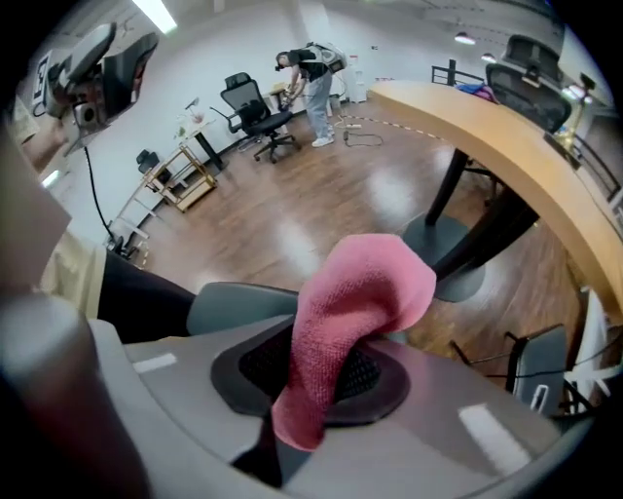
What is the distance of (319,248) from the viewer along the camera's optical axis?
902 mm

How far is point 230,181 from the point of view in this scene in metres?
1.712

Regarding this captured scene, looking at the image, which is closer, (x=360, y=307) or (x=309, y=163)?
(x=360, y=307)

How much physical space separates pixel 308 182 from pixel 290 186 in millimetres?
167

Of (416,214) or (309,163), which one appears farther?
(309,163)

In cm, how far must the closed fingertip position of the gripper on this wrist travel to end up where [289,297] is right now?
2.4

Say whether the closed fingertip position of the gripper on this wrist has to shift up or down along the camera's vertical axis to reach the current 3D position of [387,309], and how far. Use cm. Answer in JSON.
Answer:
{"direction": "up", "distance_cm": 2.0}

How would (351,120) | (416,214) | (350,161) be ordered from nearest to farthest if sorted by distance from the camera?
(416,214) → (350,161) → (351,120)

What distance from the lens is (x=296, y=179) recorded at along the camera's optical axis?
4.317 feet

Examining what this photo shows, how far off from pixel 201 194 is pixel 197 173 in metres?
1.462

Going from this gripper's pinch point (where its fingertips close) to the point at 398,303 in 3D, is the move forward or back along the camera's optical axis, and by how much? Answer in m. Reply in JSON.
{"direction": "back", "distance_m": 0.041}

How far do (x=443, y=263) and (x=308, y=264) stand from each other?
2.218 feet

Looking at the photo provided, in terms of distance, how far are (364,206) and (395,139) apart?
3.738 feet

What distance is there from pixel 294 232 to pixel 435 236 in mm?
909

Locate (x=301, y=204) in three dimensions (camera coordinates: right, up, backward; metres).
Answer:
(-0.094, 0.324, -1.133)

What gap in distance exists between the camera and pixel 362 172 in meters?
1.146

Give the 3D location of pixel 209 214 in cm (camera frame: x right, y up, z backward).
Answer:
(-117.9, 34.4, -145.3)

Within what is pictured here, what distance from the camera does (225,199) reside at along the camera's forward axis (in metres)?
1.514

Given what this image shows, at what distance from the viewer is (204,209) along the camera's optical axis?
5.126 feet

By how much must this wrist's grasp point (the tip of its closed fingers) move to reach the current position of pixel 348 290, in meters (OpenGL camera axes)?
(0.024, 0.031, 0.039)

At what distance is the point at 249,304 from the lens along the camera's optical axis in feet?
0.422

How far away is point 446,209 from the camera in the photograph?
78.5 cm

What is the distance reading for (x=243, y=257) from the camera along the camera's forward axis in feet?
3.329

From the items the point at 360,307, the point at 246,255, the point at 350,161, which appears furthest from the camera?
the point at 350,161

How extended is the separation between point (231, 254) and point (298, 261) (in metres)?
0.579

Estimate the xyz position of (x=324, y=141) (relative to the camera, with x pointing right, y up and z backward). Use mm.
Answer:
(136, 1220, -1521)

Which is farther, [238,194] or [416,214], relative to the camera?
[238,194]
